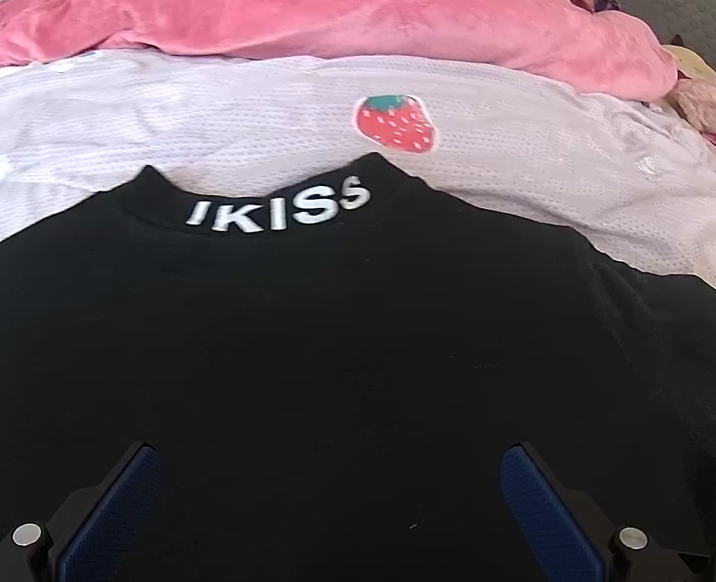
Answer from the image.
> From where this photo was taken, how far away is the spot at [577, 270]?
20.5 centimetres
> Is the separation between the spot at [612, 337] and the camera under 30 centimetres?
yes
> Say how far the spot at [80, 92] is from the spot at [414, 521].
41.6 centimetres
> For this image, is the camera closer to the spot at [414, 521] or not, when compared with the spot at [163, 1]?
yes
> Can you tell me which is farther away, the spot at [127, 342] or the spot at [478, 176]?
the spot at [478, 176]
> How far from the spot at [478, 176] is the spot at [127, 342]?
22.9 centimetres
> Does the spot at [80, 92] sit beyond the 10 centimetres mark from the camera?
yes
